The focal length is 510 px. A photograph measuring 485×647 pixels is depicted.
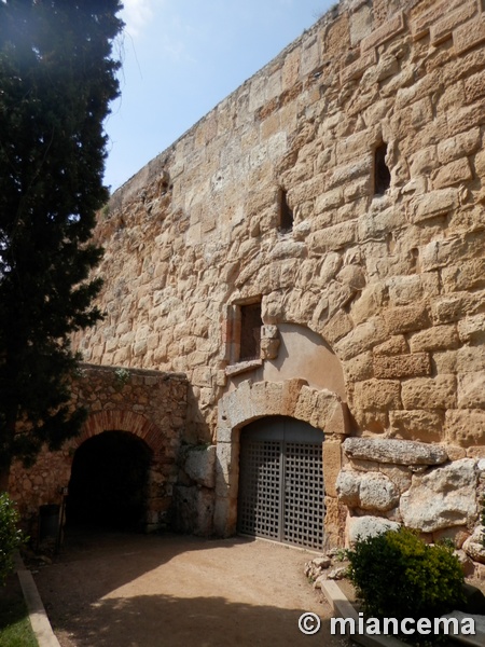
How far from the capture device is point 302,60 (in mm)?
6234

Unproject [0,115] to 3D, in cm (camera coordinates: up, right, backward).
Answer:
(156, -182, -381)

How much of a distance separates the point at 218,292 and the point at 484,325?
367 centimetres

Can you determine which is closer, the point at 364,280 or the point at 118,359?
the point at 364,280

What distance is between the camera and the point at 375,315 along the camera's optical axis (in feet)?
16.1

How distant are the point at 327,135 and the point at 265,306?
6.79ft

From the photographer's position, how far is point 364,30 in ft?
17.9

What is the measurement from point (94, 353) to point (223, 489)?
490cm

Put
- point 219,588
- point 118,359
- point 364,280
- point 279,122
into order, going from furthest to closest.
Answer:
point 118,359
point 279,122
point 364,280
point 219,588

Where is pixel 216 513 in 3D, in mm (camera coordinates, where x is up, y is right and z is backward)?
(-2325, -323, -6203)

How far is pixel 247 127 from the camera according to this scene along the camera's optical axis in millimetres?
6980

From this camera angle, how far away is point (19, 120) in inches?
150

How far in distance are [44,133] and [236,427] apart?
12.8ft

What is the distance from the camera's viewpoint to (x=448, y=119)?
181 inches

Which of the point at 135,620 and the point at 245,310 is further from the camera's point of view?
the point at 245,310

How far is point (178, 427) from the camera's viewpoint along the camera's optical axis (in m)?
6.96

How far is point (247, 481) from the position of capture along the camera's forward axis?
243 inches

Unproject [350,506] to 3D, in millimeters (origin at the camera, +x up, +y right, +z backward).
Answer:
(-1690, 1002, -4695)

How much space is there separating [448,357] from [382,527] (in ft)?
5.09

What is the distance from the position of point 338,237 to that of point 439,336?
1.57 m

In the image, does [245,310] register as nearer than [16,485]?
No

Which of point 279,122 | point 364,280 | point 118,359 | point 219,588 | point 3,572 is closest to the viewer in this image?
point 3,572

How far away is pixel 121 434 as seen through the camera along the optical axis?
7.02 m
